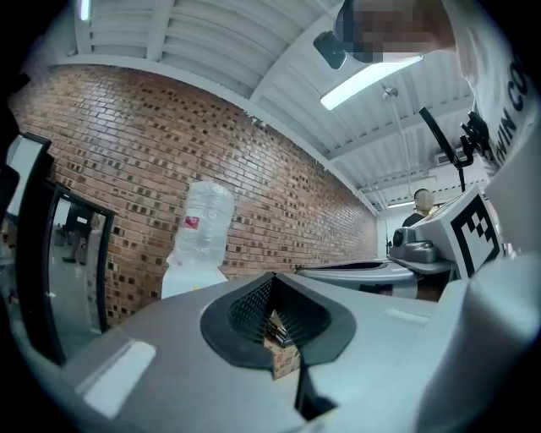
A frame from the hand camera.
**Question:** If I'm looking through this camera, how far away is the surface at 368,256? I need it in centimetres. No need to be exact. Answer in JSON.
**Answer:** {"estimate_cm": 289}

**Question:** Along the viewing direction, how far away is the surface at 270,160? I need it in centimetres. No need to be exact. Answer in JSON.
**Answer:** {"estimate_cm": 129}

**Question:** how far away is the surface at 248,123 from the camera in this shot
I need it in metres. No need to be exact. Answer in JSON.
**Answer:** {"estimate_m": 1.18}

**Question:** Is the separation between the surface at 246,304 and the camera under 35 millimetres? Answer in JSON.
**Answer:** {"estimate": false}

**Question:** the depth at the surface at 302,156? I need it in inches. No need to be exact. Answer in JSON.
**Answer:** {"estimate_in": 64}

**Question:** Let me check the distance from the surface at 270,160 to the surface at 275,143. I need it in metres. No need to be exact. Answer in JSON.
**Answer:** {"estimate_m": 0.27}

